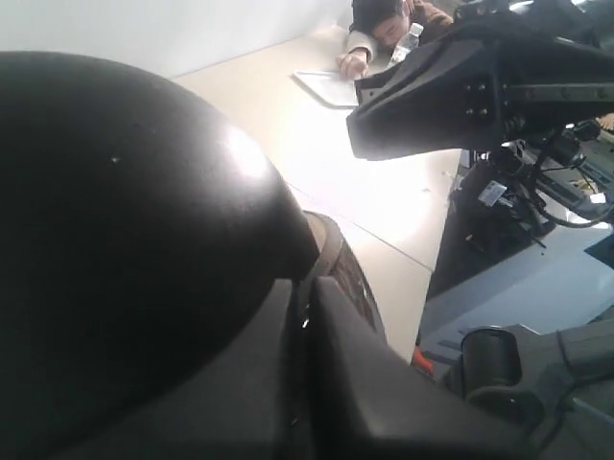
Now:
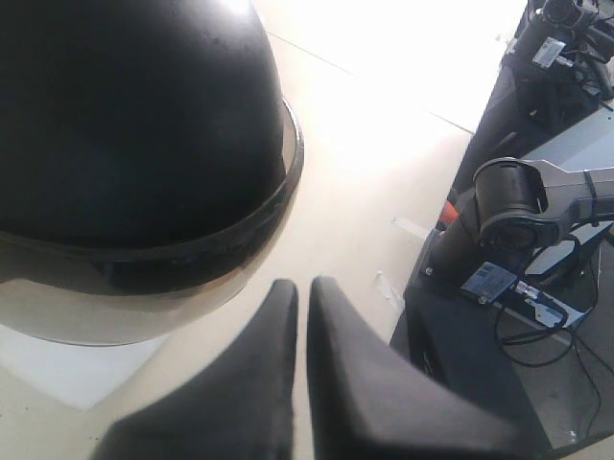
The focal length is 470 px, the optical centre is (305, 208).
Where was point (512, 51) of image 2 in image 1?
[459, 188]
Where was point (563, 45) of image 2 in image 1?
[505, 188]
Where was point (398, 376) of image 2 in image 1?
on the gripper
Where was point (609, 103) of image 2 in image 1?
[542, 240]
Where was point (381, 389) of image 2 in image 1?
on the gripper
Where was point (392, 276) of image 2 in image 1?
hidden
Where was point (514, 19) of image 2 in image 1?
[457, 156]
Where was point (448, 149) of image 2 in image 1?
[411, 285]
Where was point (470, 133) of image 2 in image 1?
[430, 269]
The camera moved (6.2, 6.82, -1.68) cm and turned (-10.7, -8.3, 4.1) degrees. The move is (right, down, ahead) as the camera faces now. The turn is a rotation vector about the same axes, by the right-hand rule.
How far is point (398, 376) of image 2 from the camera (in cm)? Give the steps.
Match in image 1: it moves with the camera, so can't triangulate
Estimated depth ≈ 7.2 cm
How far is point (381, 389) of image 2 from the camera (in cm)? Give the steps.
Match in image 1: it moves with the camera, so can't triangulate
Estimated depth ≈ 6.8 cm
